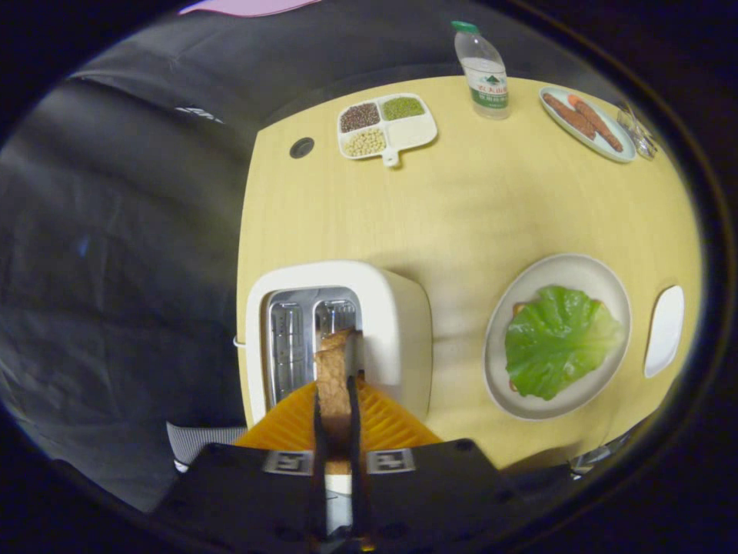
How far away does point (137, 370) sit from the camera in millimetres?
368

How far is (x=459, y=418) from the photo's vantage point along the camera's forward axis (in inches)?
9.95

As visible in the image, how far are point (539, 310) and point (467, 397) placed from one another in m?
0.143

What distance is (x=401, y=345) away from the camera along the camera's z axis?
0.139 meters

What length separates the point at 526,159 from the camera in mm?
270

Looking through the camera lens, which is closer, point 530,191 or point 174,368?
point 530,191

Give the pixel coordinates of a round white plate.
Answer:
(584,269)

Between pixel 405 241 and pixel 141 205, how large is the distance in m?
0.558

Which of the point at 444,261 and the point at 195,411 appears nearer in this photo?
the point at 444,261

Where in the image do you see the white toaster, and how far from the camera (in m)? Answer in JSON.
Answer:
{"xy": [396, 323], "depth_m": 0.139}

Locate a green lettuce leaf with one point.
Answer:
[558,342]

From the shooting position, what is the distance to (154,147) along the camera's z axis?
1.093 ft

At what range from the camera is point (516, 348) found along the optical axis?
22.3 cm

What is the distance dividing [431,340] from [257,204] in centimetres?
40.3

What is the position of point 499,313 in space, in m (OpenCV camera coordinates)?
(0.142, 0.043, 0.244)

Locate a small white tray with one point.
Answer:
(664, 331)

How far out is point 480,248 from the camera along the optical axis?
0.283 metres

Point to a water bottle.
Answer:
[483, 73]

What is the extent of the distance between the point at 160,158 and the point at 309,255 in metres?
0.469

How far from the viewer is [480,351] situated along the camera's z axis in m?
0.263

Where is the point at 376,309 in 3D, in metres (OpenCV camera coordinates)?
(0.004, 0.021, 0.142)

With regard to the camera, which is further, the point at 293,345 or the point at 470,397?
the point at 470,397
